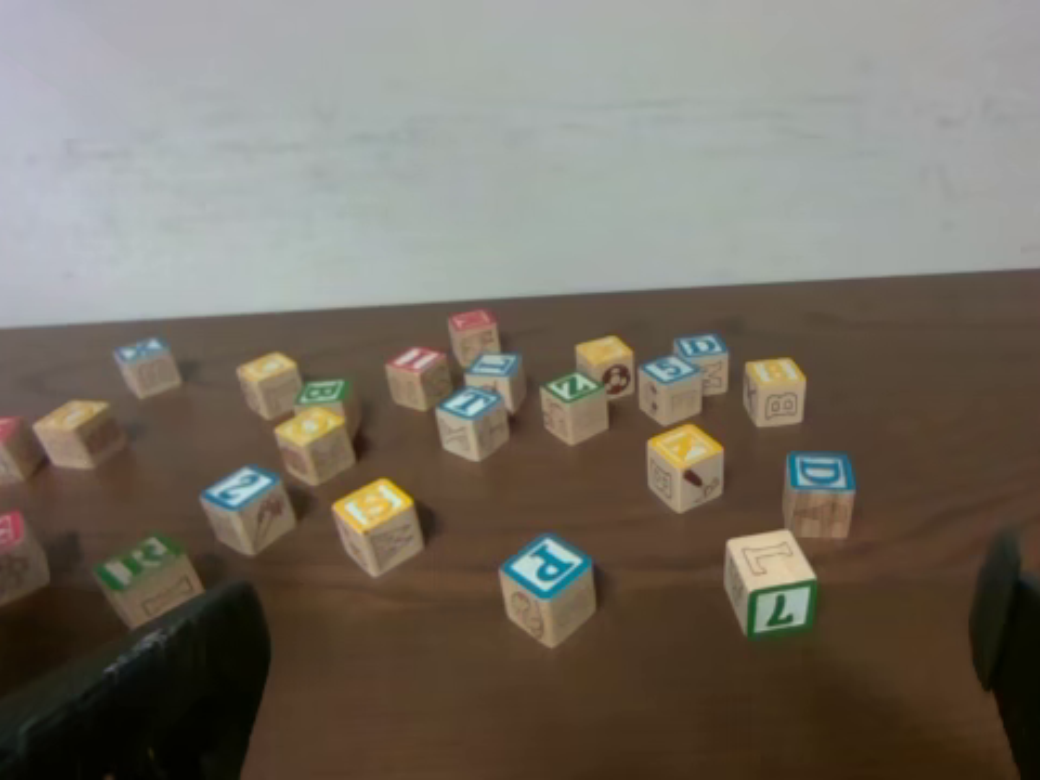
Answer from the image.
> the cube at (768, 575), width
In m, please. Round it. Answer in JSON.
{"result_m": 0.04}
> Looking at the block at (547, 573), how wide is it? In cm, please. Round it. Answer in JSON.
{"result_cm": 4}
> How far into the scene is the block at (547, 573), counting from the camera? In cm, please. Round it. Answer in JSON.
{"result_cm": 30}
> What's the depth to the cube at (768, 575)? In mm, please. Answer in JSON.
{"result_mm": 290}
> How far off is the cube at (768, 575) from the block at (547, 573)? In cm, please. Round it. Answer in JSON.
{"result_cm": 9}
